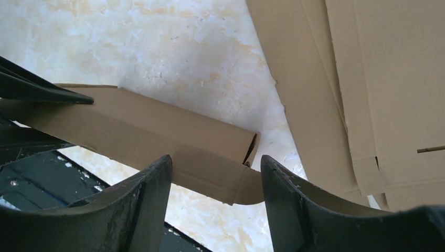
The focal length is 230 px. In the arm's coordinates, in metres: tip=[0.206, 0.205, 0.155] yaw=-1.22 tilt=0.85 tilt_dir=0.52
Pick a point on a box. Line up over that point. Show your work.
Box: at (157, 123)
Going straight down, the gripper lands at: (218, 157)
Offset right in the image: about -0.058 m
Offset up in the image: about 0.022 m
Image right, in the arm's axes = (cos(yaw), sin(yaw)) = (cos(-1.22), sin(-1.22)) = (0.344, -0.939)
Image up, in the arm's axes = (-sin(yaw), cos(yaw)) = (0.939, 0.344)
Move = offset right * image right + offset up * image up = -0.058 * (0.344, -0.939) + 0.022 * (0.939, 0.344) = (0.001, 0.062) m
Goal = tip + move = (0.206, 0.205) + (0.001, 0.062) = (0.207, 0.267) m
Length of the move = sqrt(0.001^2 + 0.062^2) = 0.062 m
Already lined up (within 0.02 m)? 0.062 >= 0.02, so no
